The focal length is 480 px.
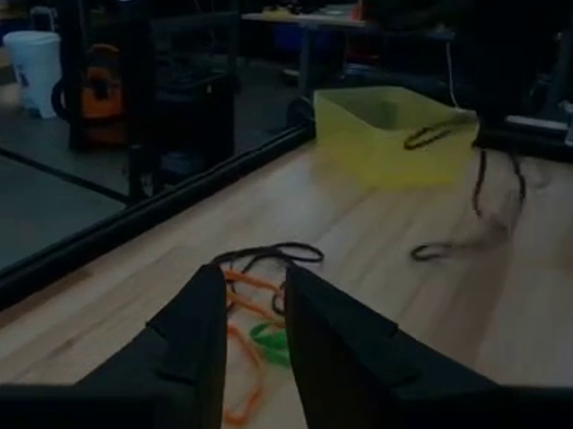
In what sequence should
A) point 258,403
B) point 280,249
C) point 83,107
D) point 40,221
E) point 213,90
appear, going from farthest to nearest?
point 83,107
point 213,90
point 40,221
point 280,249
point 258,403

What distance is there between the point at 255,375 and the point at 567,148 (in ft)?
1.67

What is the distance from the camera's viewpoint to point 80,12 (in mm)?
3055

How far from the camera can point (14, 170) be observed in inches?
101.34

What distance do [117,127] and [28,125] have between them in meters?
1.01

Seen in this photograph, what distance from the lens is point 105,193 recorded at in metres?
2.36

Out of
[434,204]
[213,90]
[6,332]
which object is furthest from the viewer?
[213,90]

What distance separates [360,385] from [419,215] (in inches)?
16.90

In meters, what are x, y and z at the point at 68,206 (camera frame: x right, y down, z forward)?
(-1.056, -0.039, 2.207)

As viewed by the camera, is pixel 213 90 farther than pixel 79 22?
No

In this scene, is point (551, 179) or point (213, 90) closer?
point (551, 179)

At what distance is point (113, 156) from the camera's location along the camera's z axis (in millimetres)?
2804

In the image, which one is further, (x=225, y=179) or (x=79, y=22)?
(x=79, y=22)

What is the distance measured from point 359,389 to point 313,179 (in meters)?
0.48

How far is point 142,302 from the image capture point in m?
0.34

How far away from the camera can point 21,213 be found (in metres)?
2.12

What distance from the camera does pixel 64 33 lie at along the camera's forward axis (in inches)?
121.26

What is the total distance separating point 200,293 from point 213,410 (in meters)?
0.02

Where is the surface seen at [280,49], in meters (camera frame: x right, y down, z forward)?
(-0.054, -1.268, 3.694)

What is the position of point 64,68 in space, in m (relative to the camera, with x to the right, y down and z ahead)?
(-1.451, -0.957, 2.952)

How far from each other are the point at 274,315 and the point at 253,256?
0.08m

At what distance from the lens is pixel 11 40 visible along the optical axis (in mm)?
3167

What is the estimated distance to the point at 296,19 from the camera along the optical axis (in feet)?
8.77
